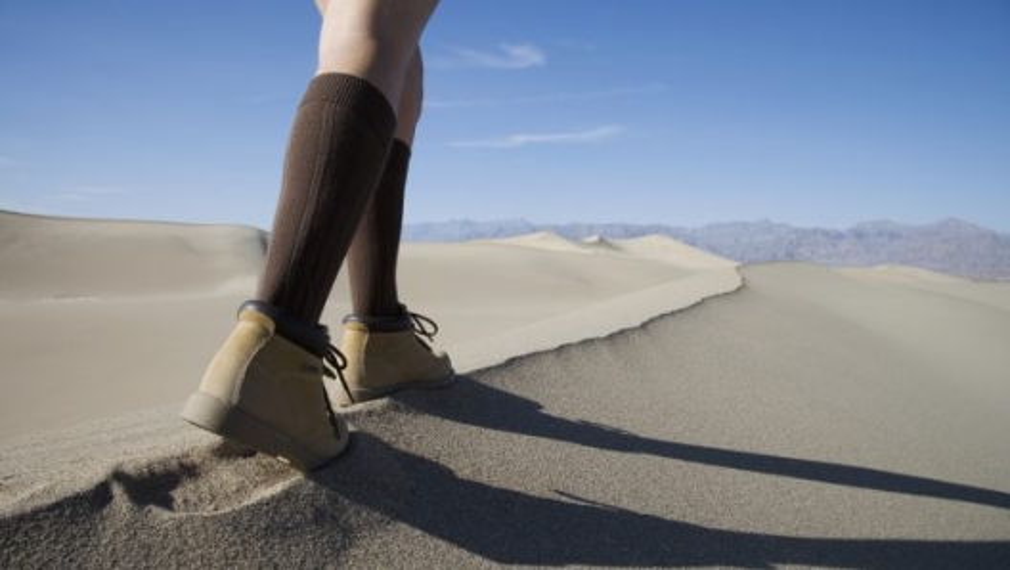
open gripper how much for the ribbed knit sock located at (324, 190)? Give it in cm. Around 9.7 centimetres.
